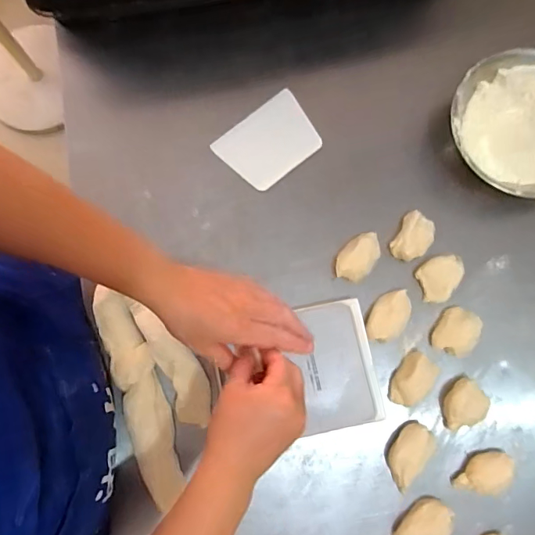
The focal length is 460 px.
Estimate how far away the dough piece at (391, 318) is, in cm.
56.9
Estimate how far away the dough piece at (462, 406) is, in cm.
56.0
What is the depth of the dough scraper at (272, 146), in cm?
62.0
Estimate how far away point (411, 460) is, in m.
0.530
